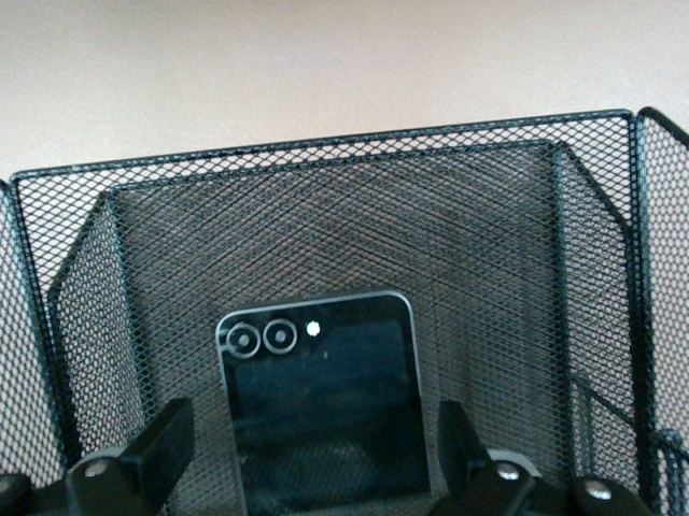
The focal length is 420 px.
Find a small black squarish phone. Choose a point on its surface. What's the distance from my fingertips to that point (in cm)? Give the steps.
Where the fingertips would meet: at (319, 411), depth ≈ 16.4 cm
Small black squarish phone: at (323, 420), depth ≈ 15.1 cm
Ahead = object depth - fingertip depth = 15.1 - 16.4 = -1.3 cm
Right of the fingertips ≈ 0.2 cm
Down from the fingertips ≈ -0.1 cm
Distance = √(ahead² + right² + down²) = √((-1.3)² + 0.2² + (-0.1)²) = 1.3 cm
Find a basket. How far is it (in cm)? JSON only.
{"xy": [323, 216], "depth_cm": 22.4}
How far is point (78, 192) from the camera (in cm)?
20.3
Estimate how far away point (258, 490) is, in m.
0.153
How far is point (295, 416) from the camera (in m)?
0.151
